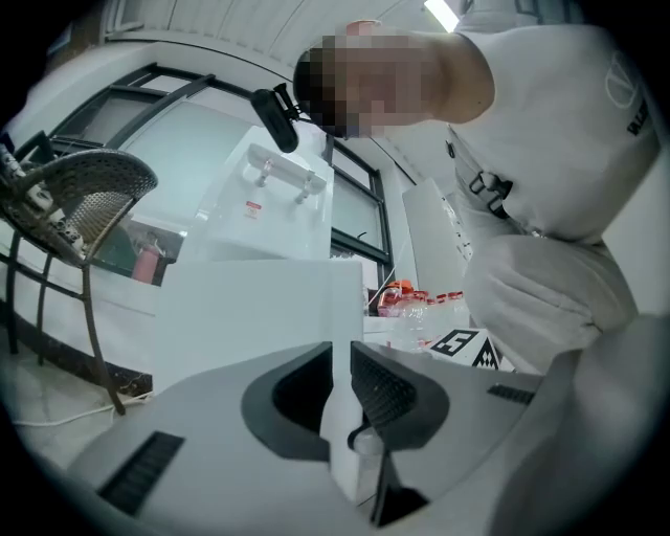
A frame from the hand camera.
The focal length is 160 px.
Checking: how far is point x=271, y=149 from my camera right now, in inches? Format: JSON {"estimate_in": 13.4}
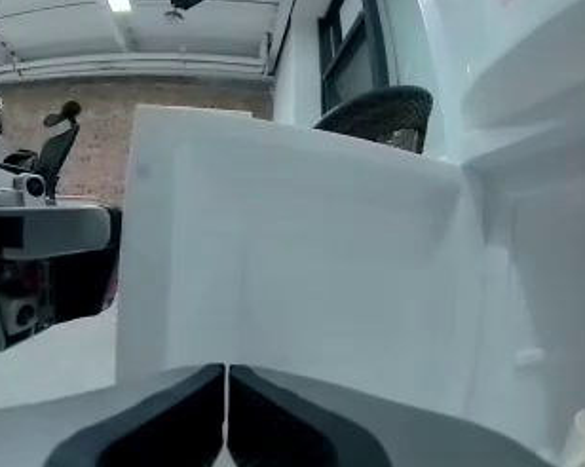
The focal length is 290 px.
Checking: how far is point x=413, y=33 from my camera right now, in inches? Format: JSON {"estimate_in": 51.0}
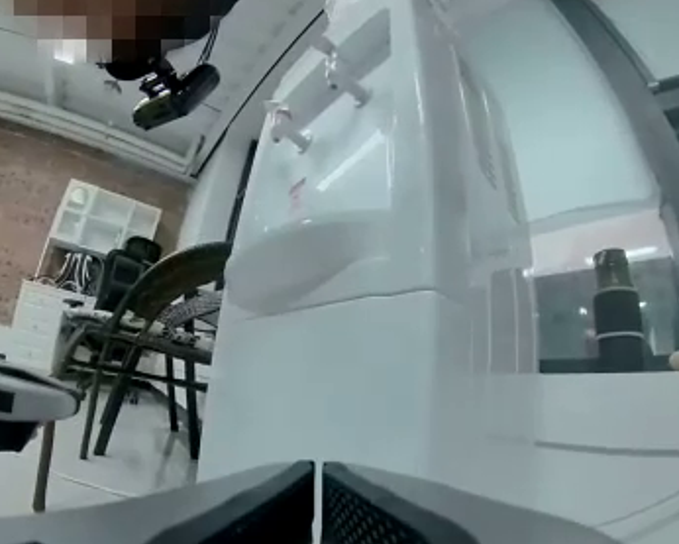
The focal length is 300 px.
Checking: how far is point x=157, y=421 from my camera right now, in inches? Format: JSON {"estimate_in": 51.3}
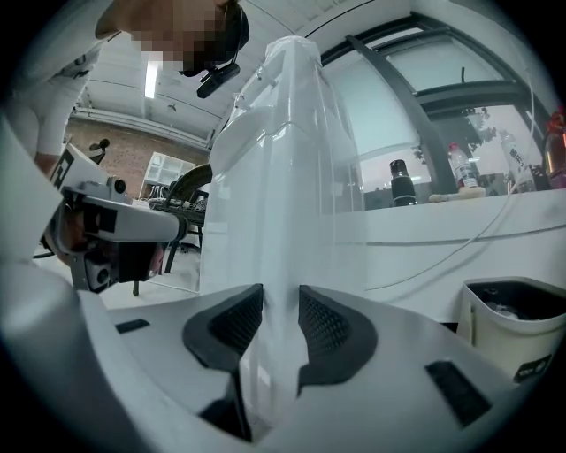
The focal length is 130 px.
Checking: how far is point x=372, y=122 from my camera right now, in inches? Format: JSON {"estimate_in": 25.4}
